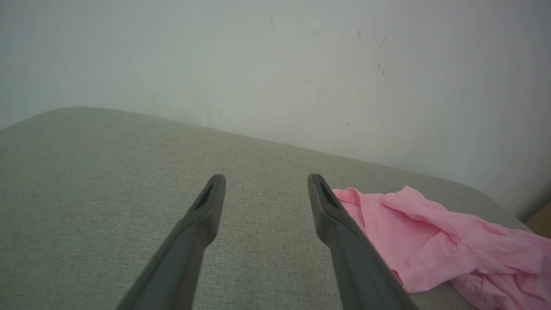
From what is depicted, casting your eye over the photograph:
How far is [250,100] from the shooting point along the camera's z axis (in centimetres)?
56.3

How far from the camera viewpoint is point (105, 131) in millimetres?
346

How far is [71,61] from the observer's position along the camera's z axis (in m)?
0.503

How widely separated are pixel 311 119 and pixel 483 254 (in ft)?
1.462

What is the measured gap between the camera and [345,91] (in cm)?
55.2

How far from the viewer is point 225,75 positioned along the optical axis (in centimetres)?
52.9

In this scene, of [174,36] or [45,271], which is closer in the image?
[45,271]

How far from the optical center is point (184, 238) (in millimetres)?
69

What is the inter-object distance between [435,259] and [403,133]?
1.583 feet

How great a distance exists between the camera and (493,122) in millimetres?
601

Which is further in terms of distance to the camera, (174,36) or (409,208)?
(174,36)

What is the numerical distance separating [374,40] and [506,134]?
54.9 cm

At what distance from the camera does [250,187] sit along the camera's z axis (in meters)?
0.292

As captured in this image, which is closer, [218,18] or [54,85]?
[218,18]

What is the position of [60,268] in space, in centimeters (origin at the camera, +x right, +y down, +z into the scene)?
(-17.4, 9.6, 16.4)

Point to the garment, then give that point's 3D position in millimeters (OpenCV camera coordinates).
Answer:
[430, 233], at (187, 98, 245)

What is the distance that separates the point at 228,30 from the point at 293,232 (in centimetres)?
45.3

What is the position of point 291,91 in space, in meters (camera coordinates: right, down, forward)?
(0.048, -0.152, 0.553)
